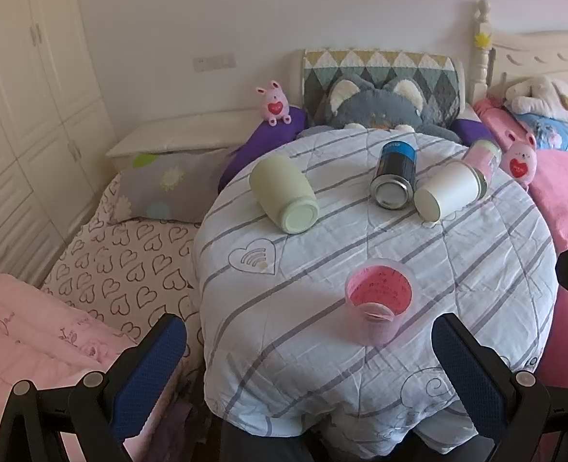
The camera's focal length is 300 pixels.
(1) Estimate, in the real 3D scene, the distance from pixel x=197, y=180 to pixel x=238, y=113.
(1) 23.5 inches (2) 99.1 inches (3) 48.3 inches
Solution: (1) 23.5 inches
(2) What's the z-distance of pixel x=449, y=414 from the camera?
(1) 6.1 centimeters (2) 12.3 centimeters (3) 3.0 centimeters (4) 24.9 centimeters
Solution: (4) 24.9 centimeters
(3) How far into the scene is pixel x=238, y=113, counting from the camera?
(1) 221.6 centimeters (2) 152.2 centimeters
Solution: (2) 152.2 centimeters
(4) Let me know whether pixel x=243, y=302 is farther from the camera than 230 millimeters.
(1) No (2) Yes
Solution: (2) Yes
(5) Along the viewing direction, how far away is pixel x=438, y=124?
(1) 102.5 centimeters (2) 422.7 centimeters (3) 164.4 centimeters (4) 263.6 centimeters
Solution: (1) 102.5 centimeters
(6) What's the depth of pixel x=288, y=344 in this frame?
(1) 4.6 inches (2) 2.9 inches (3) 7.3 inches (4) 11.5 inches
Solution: (4) 11.5 inches
